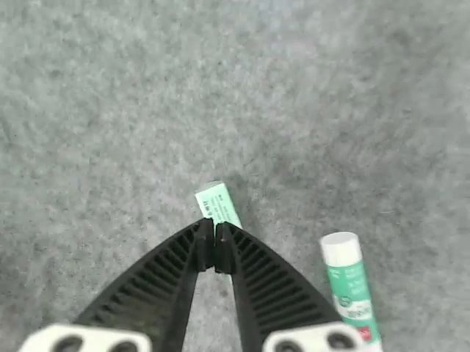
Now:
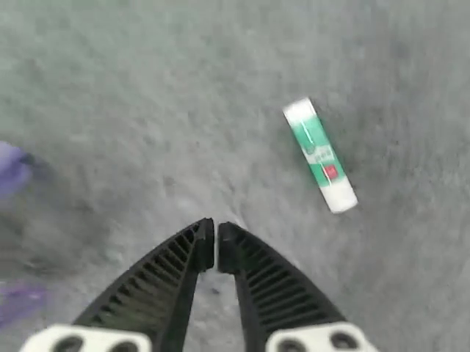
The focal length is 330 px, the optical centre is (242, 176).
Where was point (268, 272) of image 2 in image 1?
on the gripper
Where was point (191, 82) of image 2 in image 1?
[214, 171]
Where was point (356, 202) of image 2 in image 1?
out of view
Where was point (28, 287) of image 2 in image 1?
out of view
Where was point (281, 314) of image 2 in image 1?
on the gripper
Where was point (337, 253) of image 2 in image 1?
out of view
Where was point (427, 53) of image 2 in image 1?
out of view
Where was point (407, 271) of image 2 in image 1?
out of view
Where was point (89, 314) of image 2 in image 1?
on the gripper
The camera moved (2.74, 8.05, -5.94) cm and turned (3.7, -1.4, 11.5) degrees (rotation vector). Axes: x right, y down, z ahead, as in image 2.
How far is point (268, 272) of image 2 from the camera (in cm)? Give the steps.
Same point in image 1: it moves with the camera, so can't triangulate
Depth by eye ≈ 10.3 cm
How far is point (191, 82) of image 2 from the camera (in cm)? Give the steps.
Same point in image 1: (214, 171)
Lens distortion: small
Corrected for the turn = (214, 171) rotated by (-3.7, 1.4, -11.5) degrees = (224, 197)
Shift in y = 197 - 82 = 115 px
Pixels from centre = 197 - 176 = 21 px
Depth = (focal length * move down - pixels from centre * move ahead) / shift = (330 * 8.05 - 21 * (-5.94)) / 115 = (2656.5 - (-124.74)) / 115 = 2781.24 / 115 = 24.2 cm
